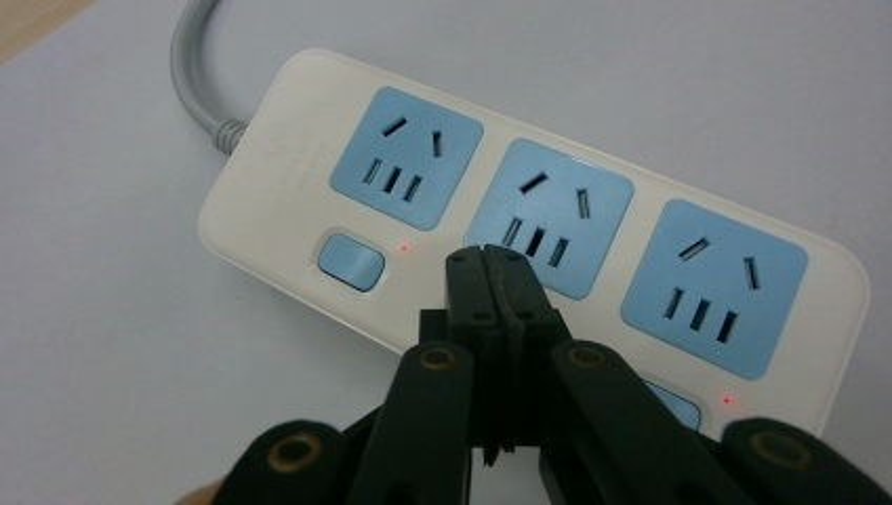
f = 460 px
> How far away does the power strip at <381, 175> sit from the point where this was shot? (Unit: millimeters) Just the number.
125
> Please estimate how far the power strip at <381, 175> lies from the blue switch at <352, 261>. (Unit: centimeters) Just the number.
2.5
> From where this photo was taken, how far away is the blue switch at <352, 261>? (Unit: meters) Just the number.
0.121
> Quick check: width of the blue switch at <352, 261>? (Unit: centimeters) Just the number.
1.1
